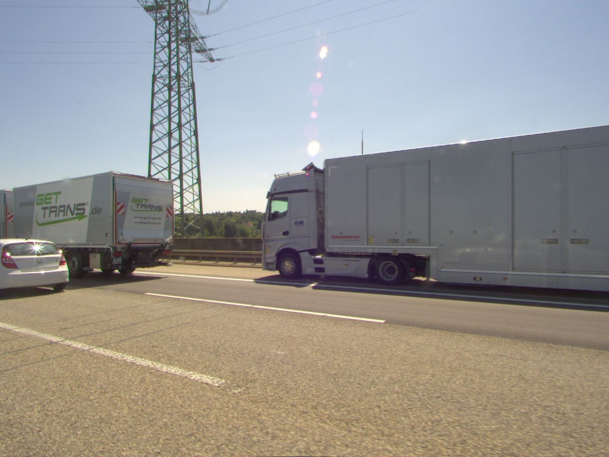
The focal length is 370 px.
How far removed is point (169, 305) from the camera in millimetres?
8335

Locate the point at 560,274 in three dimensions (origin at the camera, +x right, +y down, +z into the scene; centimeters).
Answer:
(640, 110, 945)

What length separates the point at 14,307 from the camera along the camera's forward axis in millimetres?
7980

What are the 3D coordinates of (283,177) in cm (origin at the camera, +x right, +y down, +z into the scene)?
(-79, -180, 1383)

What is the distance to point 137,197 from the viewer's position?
13.2m

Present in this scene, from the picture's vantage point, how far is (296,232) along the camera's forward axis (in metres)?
13.3

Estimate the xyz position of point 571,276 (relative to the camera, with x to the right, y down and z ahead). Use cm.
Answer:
(658, 114, 934)

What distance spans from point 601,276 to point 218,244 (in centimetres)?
1774

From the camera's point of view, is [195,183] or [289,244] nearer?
[289,244]

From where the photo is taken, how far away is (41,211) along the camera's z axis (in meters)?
15.1

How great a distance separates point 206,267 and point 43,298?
9.93 metres

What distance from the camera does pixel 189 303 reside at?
8.59 m

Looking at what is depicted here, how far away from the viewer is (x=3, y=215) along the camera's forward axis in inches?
654

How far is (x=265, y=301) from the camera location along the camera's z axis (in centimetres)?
880

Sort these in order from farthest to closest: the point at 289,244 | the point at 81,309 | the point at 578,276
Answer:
the point at 289,244
the point at 578,276
the point at 81,309

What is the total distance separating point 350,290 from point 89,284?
27.6 ft

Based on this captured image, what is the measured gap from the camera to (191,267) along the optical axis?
18855 mm

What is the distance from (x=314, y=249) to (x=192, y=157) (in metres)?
50.9

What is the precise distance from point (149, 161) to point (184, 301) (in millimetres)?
54415

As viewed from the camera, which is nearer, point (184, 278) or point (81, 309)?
point (81, 309)

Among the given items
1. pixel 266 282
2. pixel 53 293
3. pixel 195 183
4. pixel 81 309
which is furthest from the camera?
pixel 195 183

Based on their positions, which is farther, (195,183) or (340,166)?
(195,183)

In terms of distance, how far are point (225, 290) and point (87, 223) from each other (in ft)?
21.5
